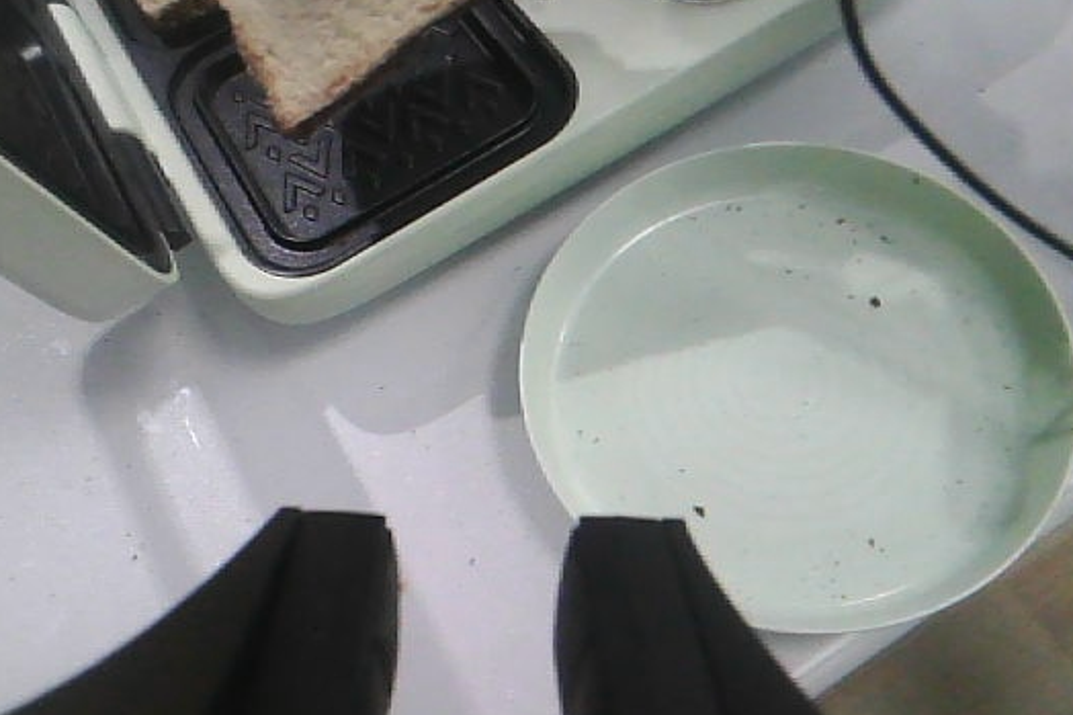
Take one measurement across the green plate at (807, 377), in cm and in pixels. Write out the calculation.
Physical span ≈ 18.5 cm
Opposite edges: (568, 238), (1045, 521)
Apparent span = √((1045 − 568)² + (521 − 238)²) = 555 px
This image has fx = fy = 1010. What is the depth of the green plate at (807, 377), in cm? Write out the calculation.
Depth = focal length × physical span ÷ apparent span = 1010 × 18.5 ÷ 555 = 33.7 cm
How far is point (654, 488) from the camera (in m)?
0.354
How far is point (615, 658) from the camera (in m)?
0.088
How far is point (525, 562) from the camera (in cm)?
35.3
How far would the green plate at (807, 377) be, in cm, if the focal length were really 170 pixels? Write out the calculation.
Depth = focal length × physical span ÷ apparent span = 170 × 18.5 ÷ 555 = 5.7 cm
